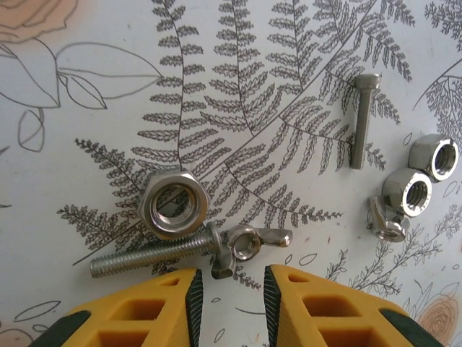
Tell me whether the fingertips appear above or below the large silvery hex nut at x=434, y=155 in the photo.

Below

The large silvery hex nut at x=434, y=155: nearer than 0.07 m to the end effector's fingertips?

No

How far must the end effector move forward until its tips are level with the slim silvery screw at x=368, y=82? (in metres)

0.036

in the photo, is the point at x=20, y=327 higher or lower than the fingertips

Lower

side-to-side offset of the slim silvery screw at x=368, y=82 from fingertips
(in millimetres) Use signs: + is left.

-48

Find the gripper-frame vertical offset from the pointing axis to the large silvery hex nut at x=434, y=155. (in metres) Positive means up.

0.029

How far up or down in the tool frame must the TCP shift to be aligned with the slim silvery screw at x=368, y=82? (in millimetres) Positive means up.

58

